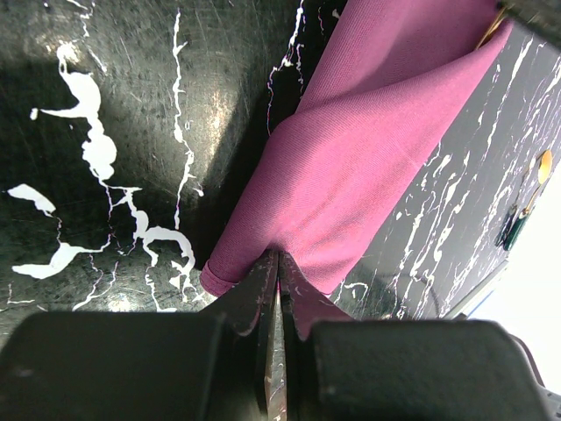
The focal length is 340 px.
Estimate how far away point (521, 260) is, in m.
0.707
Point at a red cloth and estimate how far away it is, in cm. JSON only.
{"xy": [400, 69], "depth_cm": 13.8}
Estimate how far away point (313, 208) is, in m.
0.140
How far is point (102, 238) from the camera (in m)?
0.104
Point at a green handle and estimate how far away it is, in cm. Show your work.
Pixel: (519, 224)
Opposite edges: (505, 249), (525, 214)
Apparent size = √((525 − 505)² + (249 − 214)²) = 40 px
Real size ≈ 6.6 cm
Depth = focal length × real size / apparent size = 340 × 6.6 / 40 = 56.1 cm
